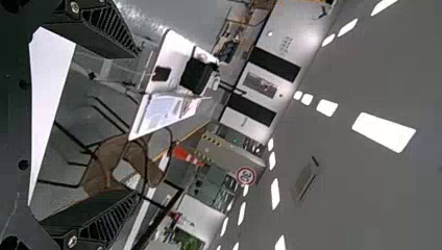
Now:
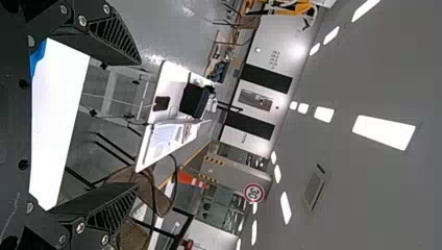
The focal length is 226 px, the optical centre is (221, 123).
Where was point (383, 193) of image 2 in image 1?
[371, 191]
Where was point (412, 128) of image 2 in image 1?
[412, 132]
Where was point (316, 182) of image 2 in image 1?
[307, 174]
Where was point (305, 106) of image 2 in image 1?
[309, 98]
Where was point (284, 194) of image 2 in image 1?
[275, 180]
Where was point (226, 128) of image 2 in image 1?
[227, 110]
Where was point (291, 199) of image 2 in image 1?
[281, 186]
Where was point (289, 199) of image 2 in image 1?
[279, 186]
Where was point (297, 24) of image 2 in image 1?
[314, 11]
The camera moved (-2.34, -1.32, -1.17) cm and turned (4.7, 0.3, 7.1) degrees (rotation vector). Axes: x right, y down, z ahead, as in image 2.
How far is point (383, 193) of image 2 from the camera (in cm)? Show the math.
Match in image 1: (371, 191)
Lens distortion: small
Without the rotation = (371, 191) rotated by (-4.7, -0.3, -7.1) degrees = (382, 192)
Parallax in x = 382 - 383 = -1 px, too small to triangulate
Depth by eye ≈ 237.0 cm
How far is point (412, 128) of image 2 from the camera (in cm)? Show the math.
Match in image 1: (412, 132)
Lens distortion: small
Without the rotation = (412, 132) rotated by (-4.7, -0.3, -7.1) degrees = (411, 127)
Parallax in x = 411 - 412 = -1 px, too small to triangulate
Depth by eye ≈ 226.4 cm
